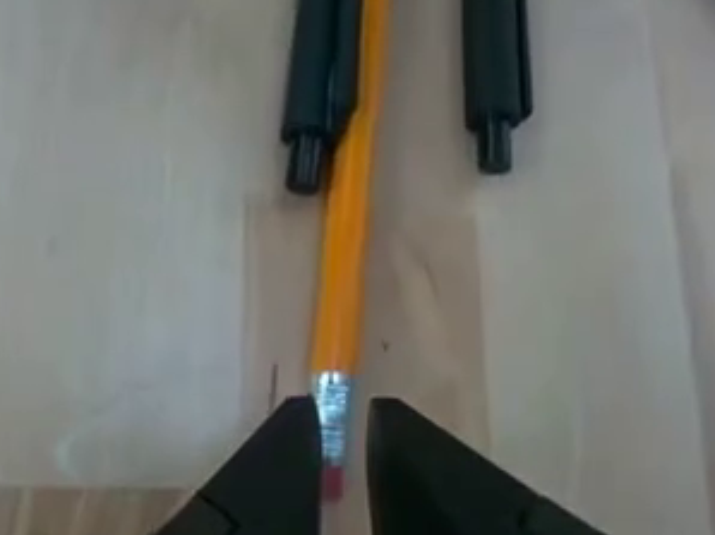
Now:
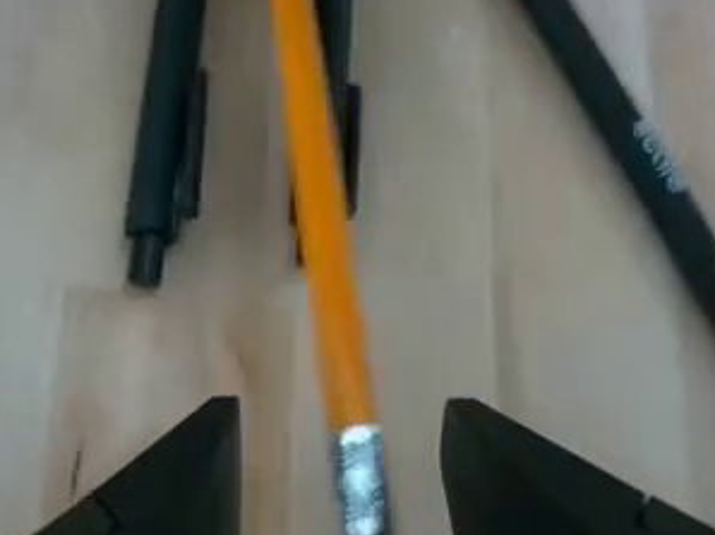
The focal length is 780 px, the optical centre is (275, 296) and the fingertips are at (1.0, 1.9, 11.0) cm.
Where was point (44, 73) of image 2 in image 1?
out of view
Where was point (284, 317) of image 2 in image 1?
[469, 225]
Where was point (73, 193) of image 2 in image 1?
[237, 99]
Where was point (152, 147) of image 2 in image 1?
[306, 46]
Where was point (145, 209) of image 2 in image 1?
[300, 113]
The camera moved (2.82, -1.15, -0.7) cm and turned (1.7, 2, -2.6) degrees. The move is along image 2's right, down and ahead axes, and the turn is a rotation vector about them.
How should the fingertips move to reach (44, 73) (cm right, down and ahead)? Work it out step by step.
Same point in image 1: out of view, so can't triangulate
Estimated depth ≈ 14.9 cm
Right of the camera = (x - centre x) × depth / focal length = (44 - 275) × 14.9 / 780 = -4.4 cm
Down from the camera = (y - centre y) × depth / focal length = (73 - 296) × 14.9 / 780 = -4.3 cm
Offset = (right, down, depth) - fingertips = (-4.4, -4.3, 14.9) - (1.0, 1.9, 11.0) = (-5.4, -6.2, 3.9) cm
Would closing now pinch that exact spot? no
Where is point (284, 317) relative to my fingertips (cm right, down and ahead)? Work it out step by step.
Same point in image 1: (469, 225)
Lens distortion: small
Corrected for the turn = (469, 225) rotated by (-1.7, -2, 2.6) degrees = (442, 257)
Parallax in x = 442 - 284 = 158 px
Pixels from centre = 442 - 275 = 167 px
Depth = (focal length × move right - pixels from centre × move ahead) / parallax = (780 × 2.82 - 167 × (-0.7)) / 158 = (2199.6 - (-116.9)) / 158 = 2316.5 / 158 = 14.7 cm
Right of the camera = (x - centre x) × depth / focal length = (284 - 275) × 14.7 / 780 = 0.2 cm
Down from the camera = (y - centre y) × depth / focal length = (317 - 296) × 14.7 / 780 = 0.4 cm
Offset = (right, down, depth) - fingertips = (0.2, 0.4, 14.7) - (1.0, 1.9, 11.0) = (-0.8, -1.5, 3.7) cm
Would closing now pinch that exact spot? no
